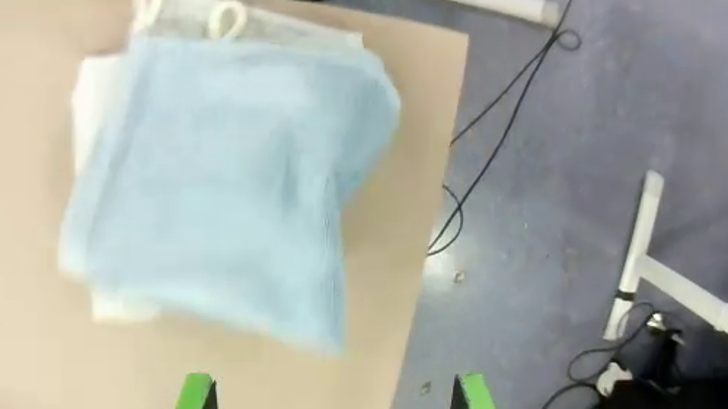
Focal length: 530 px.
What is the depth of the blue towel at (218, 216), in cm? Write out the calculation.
Real span ≈ 15.4 cm
Opposite edges: (195, 313), (261, 43)
Span in the image = √((261 − 195)² + (313 − 43)²) = 278 px
Depth = focal length × real span / span in the image = 530 × 15.4 / 278 = 29.4 cm
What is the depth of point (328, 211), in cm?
26.5
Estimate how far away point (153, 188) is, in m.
0.284
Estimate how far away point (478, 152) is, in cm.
123.7
